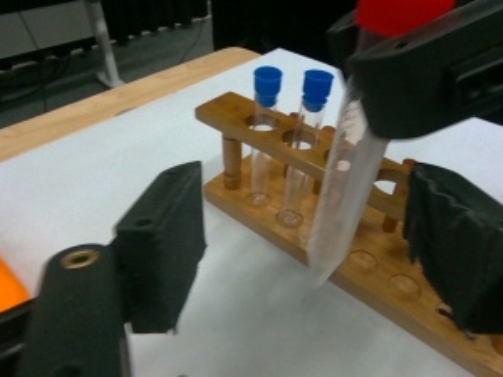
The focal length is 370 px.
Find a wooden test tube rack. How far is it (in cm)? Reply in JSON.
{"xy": [376, 275], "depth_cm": 23.2}
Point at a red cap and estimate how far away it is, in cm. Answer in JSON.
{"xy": [403, 0], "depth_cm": 8.0}
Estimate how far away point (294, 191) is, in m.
0.249
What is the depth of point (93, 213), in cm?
28.3
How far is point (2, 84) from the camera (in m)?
1.727
